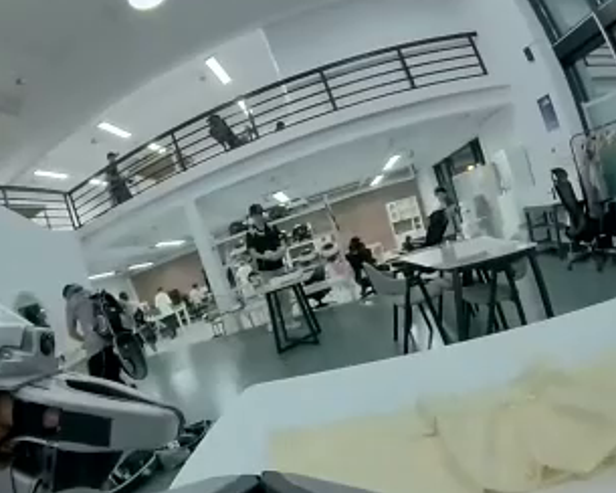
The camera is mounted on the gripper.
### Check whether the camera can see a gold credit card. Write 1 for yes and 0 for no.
0

### Please tell me the depth of the surface at (x=324, y=59) as seen from the camera.
It's 5.50 metres away.

### Please give distance of the surface at (x=297, y=63) from the surface at (x=225, y=122).
Around 1.74 metres, point to point.

### Compute the norm of the vector from the pants near (x=532, y=417) to the surface at (x=526, y=209). Don't guess: give "none" if it isn't shown.
Around 5.17 metres, point to point.

